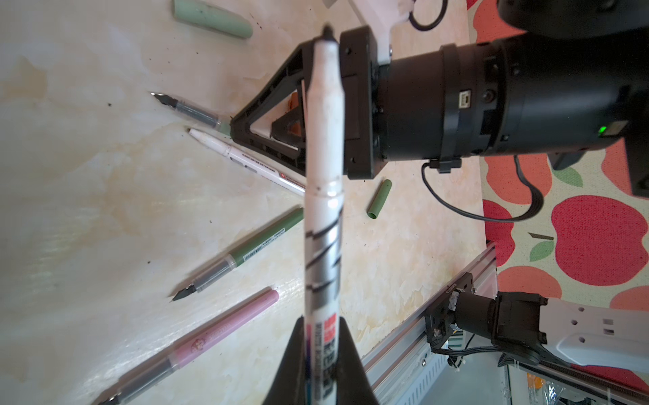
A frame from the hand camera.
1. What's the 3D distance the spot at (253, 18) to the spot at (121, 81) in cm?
About 12.2 cm apart.
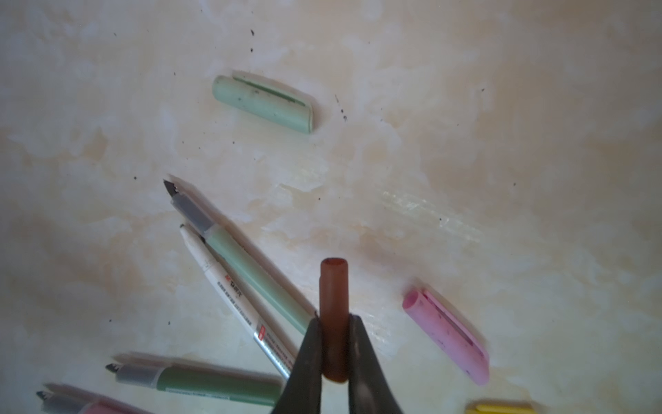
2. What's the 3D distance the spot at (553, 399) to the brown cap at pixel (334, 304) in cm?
About 15.4 cm apart.
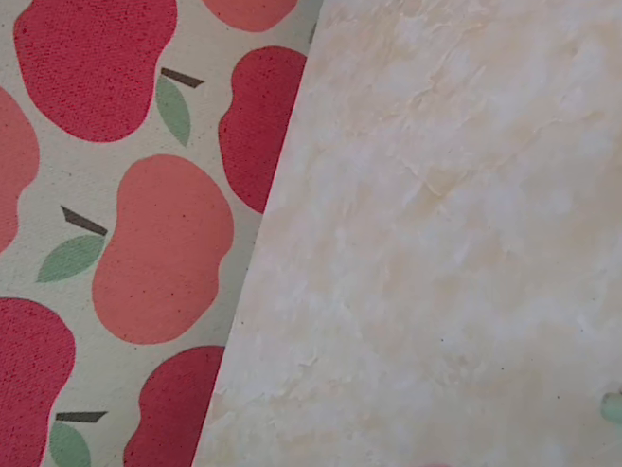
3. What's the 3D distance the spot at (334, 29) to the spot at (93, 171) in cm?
About 27.9 cm apart.
